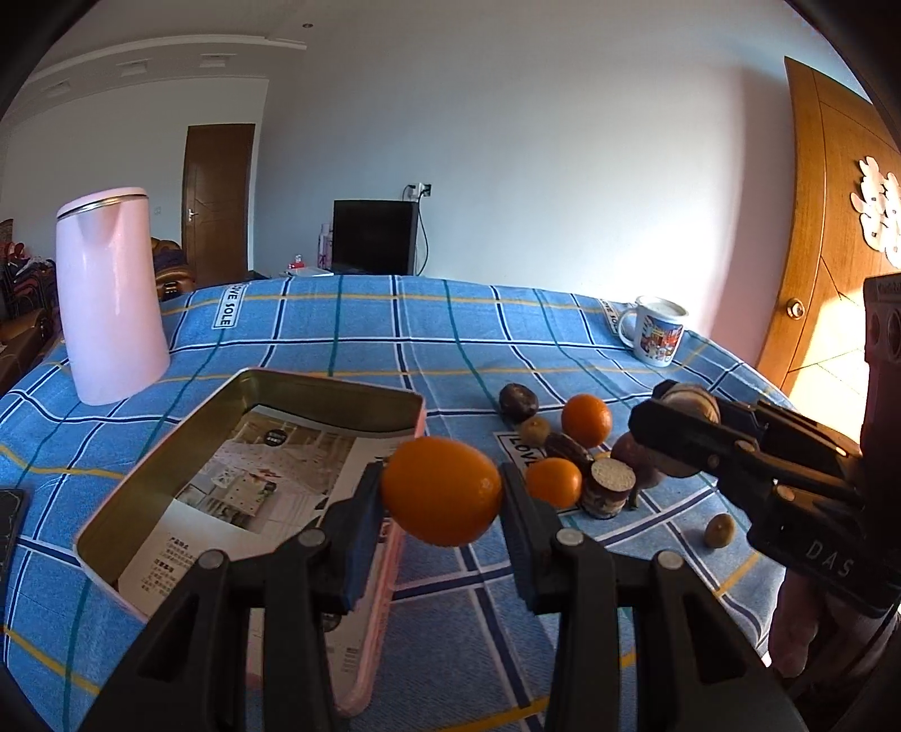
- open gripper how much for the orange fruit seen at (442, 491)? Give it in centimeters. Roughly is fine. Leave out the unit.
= 4
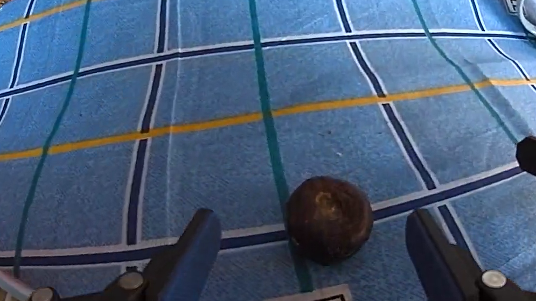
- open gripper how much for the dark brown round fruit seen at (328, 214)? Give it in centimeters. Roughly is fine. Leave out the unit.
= 4
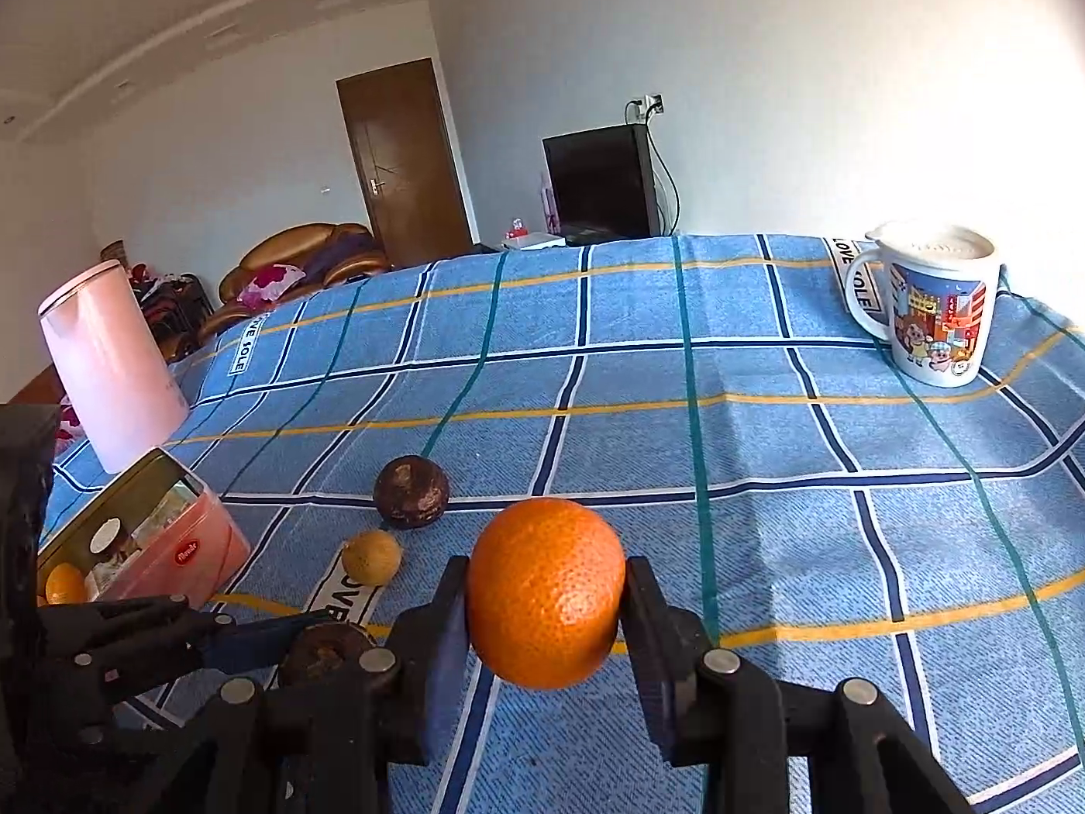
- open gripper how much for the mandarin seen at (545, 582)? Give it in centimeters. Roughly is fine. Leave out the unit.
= 3
